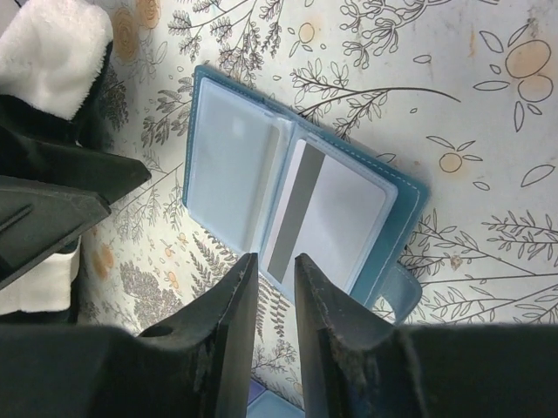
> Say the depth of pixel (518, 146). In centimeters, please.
13.2 cm
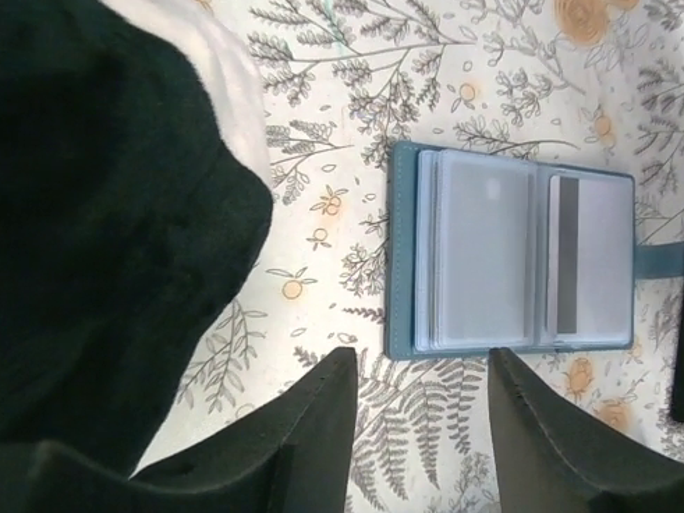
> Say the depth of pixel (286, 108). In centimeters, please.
27.3 cm
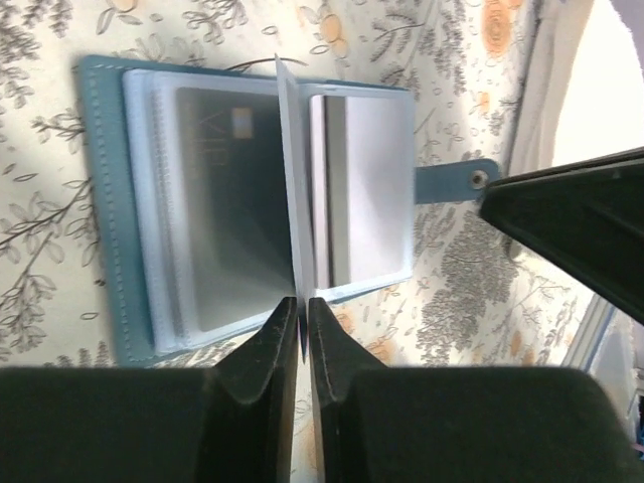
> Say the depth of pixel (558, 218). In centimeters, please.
15.9 cm
